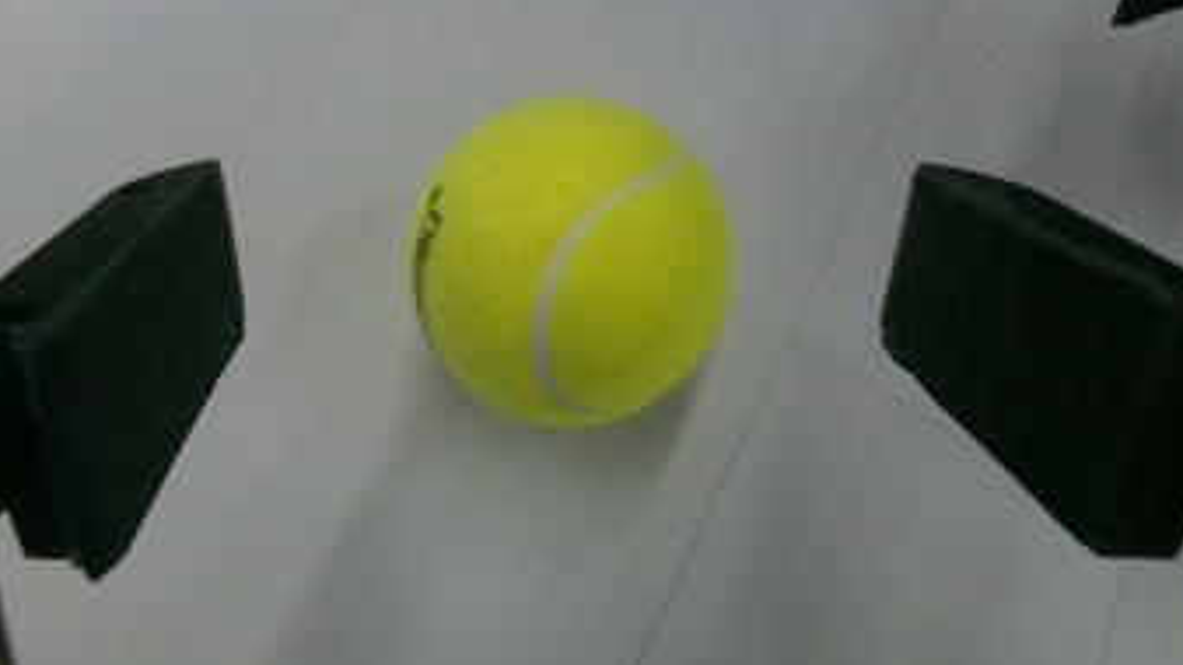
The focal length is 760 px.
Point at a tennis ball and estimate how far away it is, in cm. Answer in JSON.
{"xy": [568, 246], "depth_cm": 12.8}
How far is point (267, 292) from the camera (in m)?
0.185
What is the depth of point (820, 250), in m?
0.204
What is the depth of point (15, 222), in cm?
18.6
